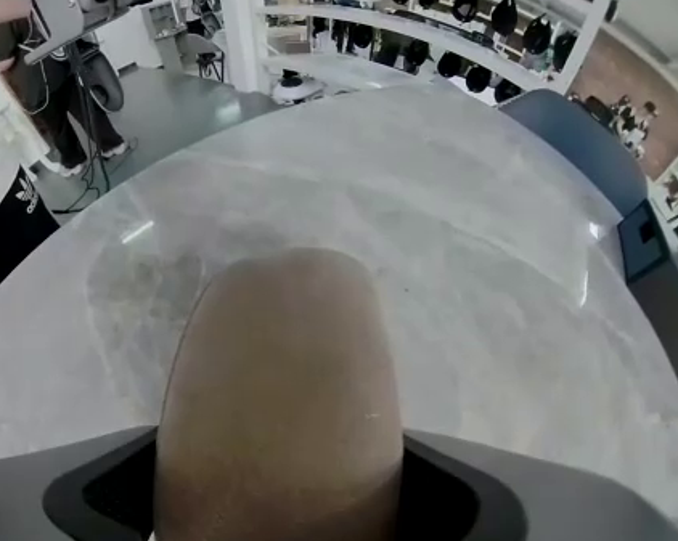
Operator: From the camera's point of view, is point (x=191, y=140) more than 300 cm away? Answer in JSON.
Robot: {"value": false}
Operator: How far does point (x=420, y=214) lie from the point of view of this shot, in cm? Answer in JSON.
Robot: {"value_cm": 21.0}
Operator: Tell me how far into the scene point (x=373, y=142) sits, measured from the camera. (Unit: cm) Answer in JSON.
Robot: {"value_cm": 24.9}
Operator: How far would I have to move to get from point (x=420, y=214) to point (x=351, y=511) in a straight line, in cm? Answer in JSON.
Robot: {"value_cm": 20.6}
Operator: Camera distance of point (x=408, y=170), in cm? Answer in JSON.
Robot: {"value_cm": 23.9}
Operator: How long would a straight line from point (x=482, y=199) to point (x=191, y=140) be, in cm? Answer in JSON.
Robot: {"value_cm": 179.4}
